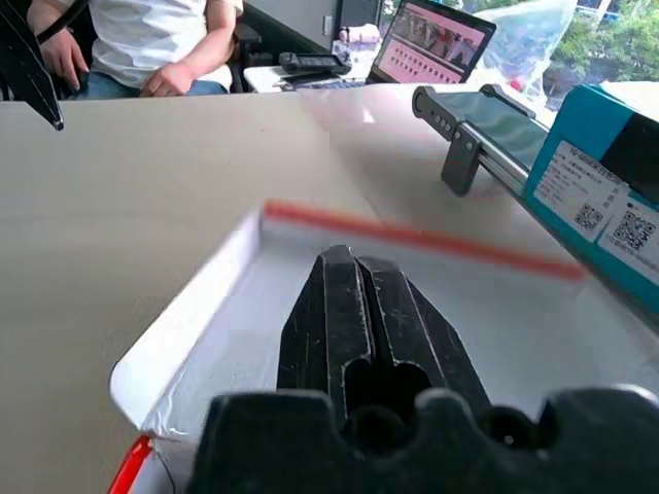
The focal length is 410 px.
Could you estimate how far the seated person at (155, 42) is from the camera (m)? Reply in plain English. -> Looks like 0.984 m.
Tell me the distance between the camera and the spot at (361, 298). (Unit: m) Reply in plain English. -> The spot at (361, 298) sits about 0.074 m away.
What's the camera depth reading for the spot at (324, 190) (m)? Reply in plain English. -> The depth is 0.418 m.
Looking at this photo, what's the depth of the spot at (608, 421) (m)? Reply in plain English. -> The spot at (608, 421) sits about 0.058 m away.
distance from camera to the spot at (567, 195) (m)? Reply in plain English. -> Maybe 0.274 m.
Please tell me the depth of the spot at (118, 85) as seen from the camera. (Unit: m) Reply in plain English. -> The spot at (118, 85) sits about 1.001 m away.
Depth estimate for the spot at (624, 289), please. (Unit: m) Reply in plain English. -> Maybe 0.257 m.
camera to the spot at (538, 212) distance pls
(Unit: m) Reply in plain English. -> Estimated at 0.297 m.
